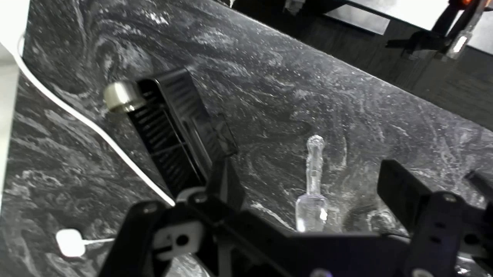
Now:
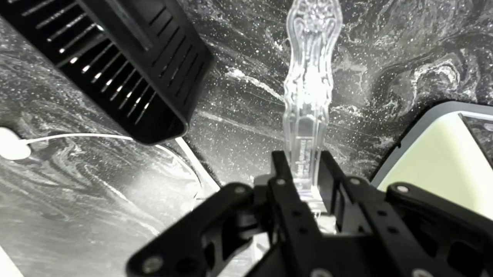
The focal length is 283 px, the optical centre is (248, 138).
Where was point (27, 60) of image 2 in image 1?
[122, 185]
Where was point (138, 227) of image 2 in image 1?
out of view
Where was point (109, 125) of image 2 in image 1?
hidden
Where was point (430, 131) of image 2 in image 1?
hidden
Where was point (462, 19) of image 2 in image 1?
hidden
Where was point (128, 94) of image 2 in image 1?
hidden
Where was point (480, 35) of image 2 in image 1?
hidden
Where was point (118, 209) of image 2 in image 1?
out of view
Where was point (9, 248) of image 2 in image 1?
out of view
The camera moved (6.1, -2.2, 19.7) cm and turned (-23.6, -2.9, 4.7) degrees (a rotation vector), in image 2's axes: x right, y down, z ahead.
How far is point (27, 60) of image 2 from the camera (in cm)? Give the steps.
In image 1: (122, 185)
Lens distortion: small
With the camera's turn undone = (122, 185) rotated by (23.6, 2.9, -4.7) degrees = (137, 77)
Disparity in x = 137 - 27 = 110 px
Pixels from centre = 137 - 248 = -111 px
Depth = (focal length * move right - pixels from centre * move ahead) / disparity = (283 * 6.1 - (-111) * 19.7) / 110 = (1726.3 - (-2186.7)) / 110 = 3913 / 110 = 35.6 cm
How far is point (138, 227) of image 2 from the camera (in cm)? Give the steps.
In image 1: out of view, so can't triangulate
Estimated depth ~ 65.1 cm
